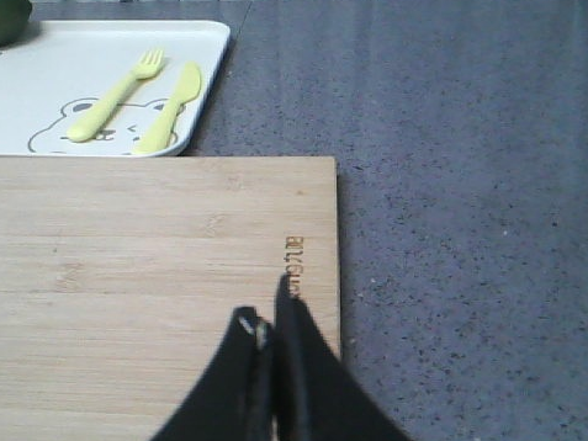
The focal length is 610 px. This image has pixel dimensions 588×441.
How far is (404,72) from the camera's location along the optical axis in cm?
54.8

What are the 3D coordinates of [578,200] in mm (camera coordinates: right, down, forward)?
(178, -13, 394)

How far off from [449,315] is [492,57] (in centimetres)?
33.5

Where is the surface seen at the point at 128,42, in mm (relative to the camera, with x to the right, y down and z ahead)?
(-171, -184, 612)

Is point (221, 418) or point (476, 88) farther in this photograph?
point (476, 88)

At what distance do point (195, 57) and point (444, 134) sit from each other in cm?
25.6

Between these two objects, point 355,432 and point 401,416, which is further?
point 401,416

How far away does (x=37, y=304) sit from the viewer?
0.306 m

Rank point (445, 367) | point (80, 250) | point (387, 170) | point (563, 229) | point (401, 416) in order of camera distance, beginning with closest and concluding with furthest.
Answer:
point (401, 416)
point (445, 367)
point (80, 250)
point (563, 229)
point (387, 170)

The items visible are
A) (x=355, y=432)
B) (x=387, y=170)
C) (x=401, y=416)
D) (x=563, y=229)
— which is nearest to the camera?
(x=355, y=432)

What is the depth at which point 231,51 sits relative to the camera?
1.959 ft

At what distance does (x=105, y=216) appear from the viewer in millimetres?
362

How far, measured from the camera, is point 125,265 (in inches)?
12.90

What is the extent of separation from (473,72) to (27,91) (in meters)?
0.398

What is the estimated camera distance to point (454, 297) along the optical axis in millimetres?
329

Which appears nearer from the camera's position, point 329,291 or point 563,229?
point 329,291

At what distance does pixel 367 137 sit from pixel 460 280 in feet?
0.518

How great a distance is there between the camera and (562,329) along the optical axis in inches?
12.29

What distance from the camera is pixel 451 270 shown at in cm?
34.5

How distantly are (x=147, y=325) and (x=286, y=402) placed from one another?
0.716 feet

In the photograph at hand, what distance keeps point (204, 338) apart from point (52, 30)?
1.603ft

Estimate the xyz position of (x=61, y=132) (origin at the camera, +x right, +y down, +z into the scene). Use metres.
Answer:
(-0.184, -0.069, 0.468)

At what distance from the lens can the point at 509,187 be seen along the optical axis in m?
0.406
